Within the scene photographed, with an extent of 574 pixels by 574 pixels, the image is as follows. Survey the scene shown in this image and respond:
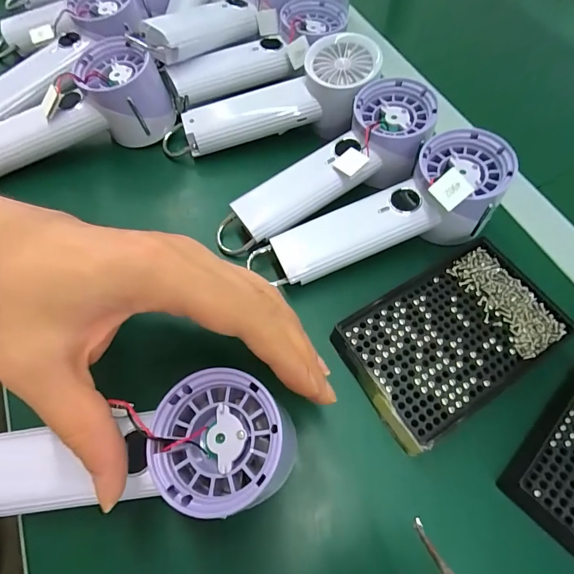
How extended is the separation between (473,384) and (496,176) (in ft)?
0.471

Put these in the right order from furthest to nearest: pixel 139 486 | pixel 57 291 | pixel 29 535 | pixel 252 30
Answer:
1. pixel 252 30
2. pixel 29 535
3. pixel 139 486
4. pixel 57 291

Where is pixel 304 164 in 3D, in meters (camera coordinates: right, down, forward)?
(0.013, -0.095, 0.290)

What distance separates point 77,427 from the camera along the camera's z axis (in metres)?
0.148

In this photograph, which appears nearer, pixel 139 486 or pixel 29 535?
pixel 139 486

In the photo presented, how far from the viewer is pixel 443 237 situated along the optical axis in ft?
0.934

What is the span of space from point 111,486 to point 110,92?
0.275 metres

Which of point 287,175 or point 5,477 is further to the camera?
point 287,175

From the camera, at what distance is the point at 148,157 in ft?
1.123

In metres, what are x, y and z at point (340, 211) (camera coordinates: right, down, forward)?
(0.039, -0.055, 0.270)

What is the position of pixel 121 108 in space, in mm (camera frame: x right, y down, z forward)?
(-133, -144, 301)

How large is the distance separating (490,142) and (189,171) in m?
0.241

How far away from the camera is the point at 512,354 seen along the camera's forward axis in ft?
0.790

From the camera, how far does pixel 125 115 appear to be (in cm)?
30.7

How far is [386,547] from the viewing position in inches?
8.88

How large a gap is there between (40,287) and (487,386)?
0.245m

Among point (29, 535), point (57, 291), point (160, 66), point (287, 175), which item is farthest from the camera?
point (160, 66)

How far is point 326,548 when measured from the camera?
23.0 centimetres

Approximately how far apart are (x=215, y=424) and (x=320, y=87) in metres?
0.266

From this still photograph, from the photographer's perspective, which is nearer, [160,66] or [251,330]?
[251,330]

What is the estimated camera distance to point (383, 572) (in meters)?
0.220

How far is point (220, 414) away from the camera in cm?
18.3

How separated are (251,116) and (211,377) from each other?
0.785ft
